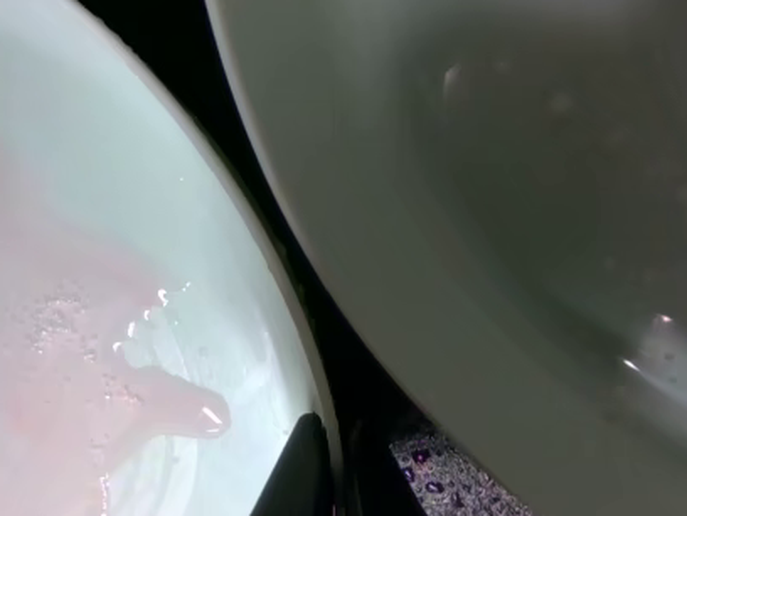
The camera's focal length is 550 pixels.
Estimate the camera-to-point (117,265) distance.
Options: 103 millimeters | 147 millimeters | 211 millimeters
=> 103 millimeters
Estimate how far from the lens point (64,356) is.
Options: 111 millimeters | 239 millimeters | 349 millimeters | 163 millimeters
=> 111 millimeters
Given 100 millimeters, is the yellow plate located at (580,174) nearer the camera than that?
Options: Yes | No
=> Yes
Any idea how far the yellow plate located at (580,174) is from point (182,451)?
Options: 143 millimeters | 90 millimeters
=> 90 millimeters
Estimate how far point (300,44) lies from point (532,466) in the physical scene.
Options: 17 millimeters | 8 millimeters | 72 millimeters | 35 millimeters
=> 72 millimeters
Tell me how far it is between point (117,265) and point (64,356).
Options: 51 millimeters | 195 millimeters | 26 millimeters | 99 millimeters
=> 26 millimeters
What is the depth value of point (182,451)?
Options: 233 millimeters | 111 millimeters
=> 111 millimeters
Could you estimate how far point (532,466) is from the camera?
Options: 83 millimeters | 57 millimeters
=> 83 millimeters
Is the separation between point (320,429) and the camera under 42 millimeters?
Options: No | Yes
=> No
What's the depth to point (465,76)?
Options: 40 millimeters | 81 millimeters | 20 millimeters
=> 81 millimeters
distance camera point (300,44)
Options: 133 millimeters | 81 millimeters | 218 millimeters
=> 81 millimeters
